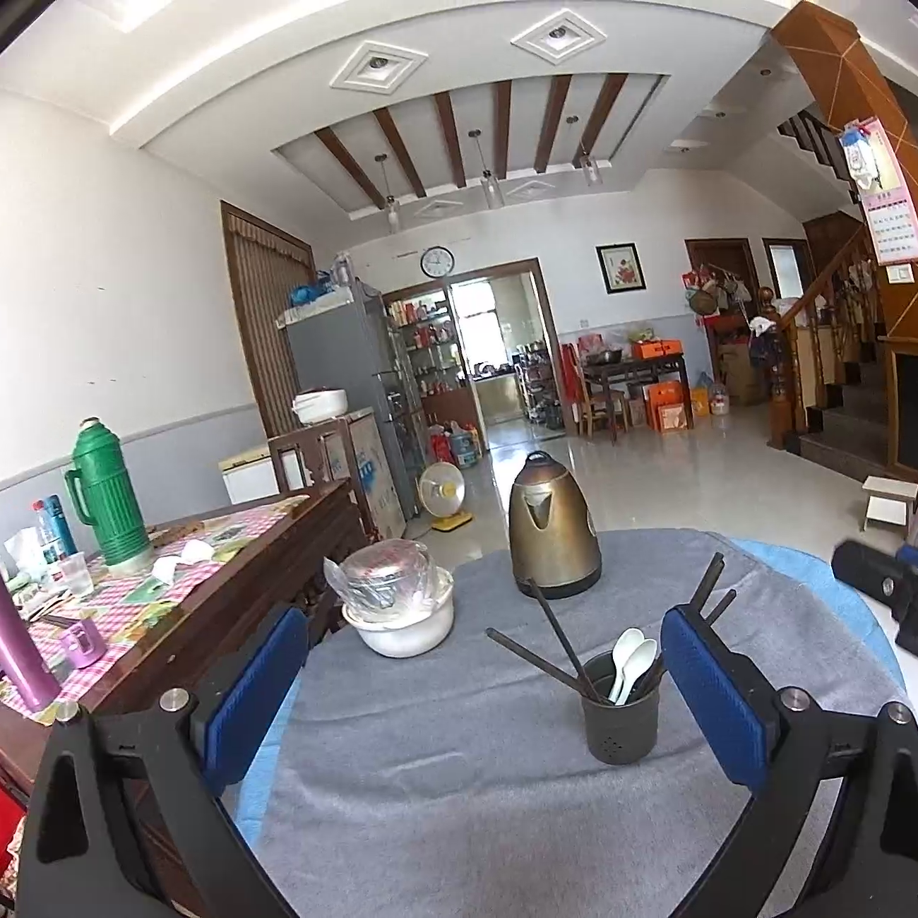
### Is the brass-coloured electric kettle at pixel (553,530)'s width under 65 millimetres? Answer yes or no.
No

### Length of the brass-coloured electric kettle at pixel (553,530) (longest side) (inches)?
Best guess, 9.6 inches.

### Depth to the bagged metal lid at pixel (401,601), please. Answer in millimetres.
Its depth is about 595 millimetres.

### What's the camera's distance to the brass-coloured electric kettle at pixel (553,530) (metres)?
Around 0.674 metres.

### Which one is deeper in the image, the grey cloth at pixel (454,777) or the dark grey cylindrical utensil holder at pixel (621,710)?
The grey cloth, it's more distant.

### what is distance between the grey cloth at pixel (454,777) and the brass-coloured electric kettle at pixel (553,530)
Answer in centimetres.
~40.0 centimetres

